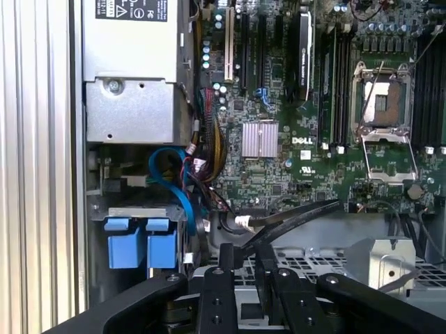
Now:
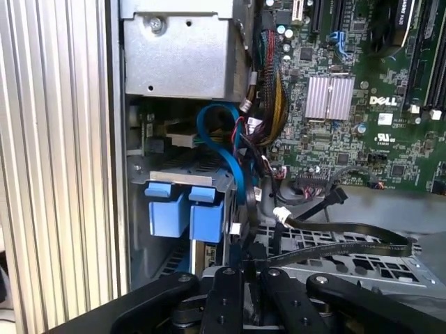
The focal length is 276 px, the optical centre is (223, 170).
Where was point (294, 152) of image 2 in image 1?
[236, 187]
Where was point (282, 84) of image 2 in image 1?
[220, 130]
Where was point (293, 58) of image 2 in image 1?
[228, 109]
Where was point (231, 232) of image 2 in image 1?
[184, 261]
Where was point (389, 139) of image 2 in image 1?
[311, 171]
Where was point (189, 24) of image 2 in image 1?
[142, 86]
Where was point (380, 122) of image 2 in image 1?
[302, 158]
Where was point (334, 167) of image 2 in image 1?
[271, 197]
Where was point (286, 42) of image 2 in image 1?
[221, 96]
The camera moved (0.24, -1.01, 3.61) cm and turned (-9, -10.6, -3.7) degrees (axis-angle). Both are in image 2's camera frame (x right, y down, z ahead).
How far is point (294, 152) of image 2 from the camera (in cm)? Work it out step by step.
Match in image 1: (236, 187)
Lens distortion: small
Corrected for the turn = (236, 187) rotated by (9, 10.6, 3.7) degrees = (289, 146)
Shift in y = 146 - 152 = -6 px, too small to triangulate
Estimated depth ≈ 30.3 cm
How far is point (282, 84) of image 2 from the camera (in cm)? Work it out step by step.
Match in image 1: (220, 130)
Lens distortion: small
Corrected for the turn = (220, 130) rotated by (9, 10.6, 3.7) degrees = (277, 85)
Shift in x = 277 - 282 = -5 px, too small to triangulate
Estimated depth ≈ 21.8 cm
